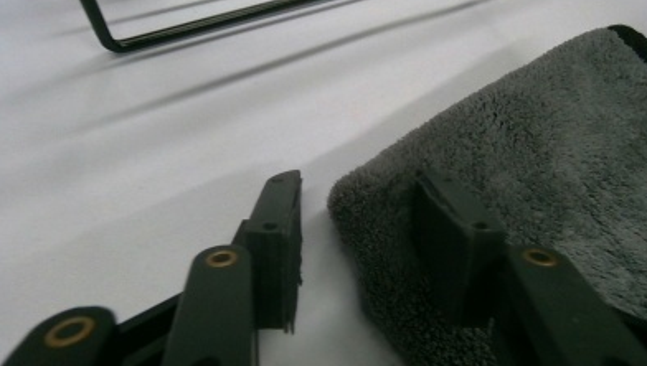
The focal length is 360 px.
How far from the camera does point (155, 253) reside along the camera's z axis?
10.3cm

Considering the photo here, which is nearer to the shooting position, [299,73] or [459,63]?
[299,73]

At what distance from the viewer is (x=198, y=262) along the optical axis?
0.215ft

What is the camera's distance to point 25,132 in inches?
4.22

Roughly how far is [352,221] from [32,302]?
85mm

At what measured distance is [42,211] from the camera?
0.328 feet

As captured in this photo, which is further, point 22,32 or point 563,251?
point 22,32

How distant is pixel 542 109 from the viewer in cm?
11.1

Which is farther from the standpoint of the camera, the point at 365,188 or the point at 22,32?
the point at 22,32

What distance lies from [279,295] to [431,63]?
0.132 m

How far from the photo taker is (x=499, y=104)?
10.8 centimetres

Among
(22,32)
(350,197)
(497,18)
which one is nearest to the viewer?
(350,197)

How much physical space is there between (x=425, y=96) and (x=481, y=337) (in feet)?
0.332

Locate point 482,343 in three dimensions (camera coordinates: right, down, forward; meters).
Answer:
(0.037, 0.037, 0.083)

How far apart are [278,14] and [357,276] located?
112 millimetres

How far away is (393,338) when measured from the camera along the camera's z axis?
0.093m

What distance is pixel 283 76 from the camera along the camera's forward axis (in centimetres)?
13.9

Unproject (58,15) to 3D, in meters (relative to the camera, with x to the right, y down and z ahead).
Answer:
(-0.094, -0.060, 0.125)

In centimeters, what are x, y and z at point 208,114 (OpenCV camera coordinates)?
(-4.0, -2.4, 12.5)

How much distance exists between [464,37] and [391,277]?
0.455ft

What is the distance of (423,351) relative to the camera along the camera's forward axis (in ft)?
0.280

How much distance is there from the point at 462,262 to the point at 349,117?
0.081m

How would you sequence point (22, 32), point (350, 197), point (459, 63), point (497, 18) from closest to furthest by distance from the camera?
1. point (350, 197)
2. point (22, 32)
3. point (459, 63)
4. point (497, 18)
